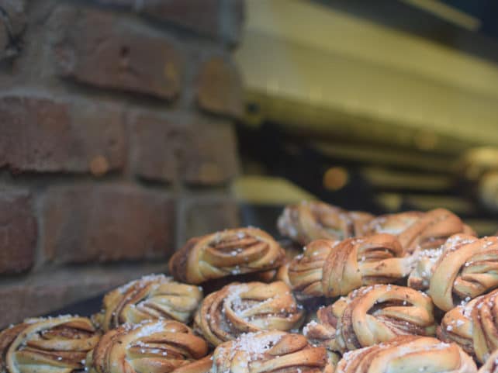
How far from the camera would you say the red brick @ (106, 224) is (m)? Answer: roughly 1.20 m
